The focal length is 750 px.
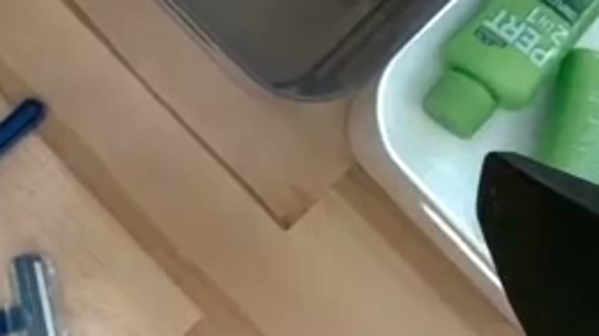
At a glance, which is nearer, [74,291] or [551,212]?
[551,212]

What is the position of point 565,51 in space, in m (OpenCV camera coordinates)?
(0.094, -0.043, 0.285)

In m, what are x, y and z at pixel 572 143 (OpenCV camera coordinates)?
(0.095, -0.010, 0.284)

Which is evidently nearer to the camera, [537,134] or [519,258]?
[519,258]

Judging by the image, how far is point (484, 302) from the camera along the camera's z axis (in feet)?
1.005

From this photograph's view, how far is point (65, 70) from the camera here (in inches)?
11.17

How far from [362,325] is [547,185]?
0.682 feet

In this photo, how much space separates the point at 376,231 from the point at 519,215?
198 millimetres

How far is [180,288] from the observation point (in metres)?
0.289

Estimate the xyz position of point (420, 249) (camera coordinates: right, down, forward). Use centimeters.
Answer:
(4.4, 3.0, 30.4)

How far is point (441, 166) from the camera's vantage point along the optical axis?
299mm

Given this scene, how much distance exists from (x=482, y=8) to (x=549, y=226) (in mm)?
200

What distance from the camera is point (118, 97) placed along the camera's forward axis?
0.287 metres

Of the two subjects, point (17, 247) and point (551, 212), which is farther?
point (17, 247)

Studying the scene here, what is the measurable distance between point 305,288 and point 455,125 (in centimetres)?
8.3

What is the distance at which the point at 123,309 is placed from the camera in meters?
0.285

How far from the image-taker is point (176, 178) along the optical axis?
0.950 feet

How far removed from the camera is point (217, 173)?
0.958ft

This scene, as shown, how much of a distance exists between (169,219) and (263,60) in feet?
0.234

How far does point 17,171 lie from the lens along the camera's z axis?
0.280 meters

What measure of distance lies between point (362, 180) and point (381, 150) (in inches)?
2.57
